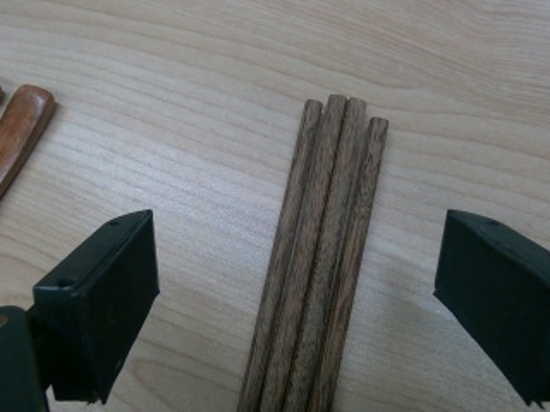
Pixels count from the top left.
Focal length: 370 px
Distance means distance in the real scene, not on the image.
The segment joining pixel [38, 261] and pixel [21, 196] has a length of 27 mm.
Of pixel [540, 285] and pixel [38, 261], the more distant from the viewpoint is pixel [38, 261].
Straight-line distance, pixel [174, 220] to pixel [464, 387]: 106 mm.
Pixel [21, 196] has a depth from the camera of 136 mm.
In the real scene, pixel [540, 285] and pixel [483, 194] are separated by 75 mm, point to point.
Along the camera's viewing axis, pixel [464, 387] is 111 mm out.
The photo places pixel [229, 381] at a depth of 113 mm.
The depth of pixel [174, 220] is 131 mm.
